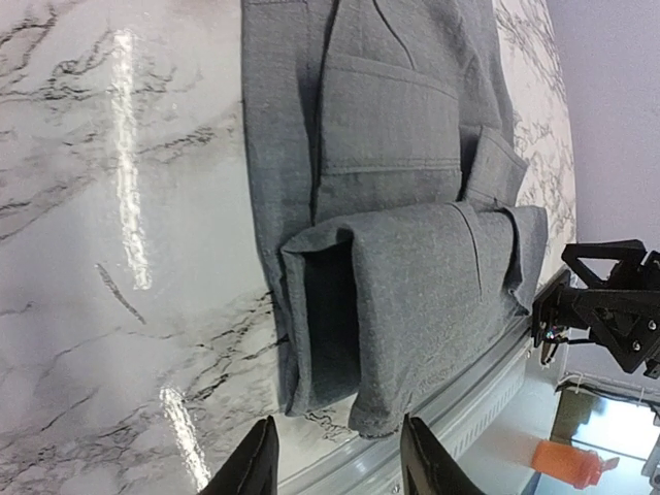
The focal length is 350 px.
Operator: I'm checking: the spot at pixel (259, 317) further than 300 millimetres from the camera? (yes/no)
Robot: no
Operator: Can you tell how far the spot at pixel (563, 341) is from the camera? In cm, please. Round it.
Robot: around 47 centimetres
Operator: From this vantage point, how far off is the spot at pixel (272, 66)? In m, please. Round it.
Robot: around 0.14 metres
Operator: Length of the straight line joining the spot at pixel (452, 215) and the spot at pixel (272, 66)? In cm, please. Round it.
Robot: around 11 centimetres
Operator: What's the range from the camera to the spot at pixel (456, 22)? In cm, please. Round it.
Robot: around 18 centimetres
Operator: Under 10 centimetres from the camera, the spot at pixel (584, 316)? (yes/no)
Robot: no
